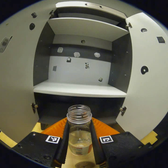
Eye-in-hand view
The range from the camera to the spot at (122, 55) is 0.405 m.
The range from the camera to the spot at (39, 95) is 0.338 m.
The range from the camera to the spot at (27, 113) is 0.201 m.
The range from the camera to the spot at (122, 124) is 0.293 m.
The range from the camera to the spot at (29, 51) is 0.190 m.
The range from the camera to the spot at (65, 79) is 0.550 m.
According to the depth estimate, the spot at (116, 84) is 0.473 m from the camera.
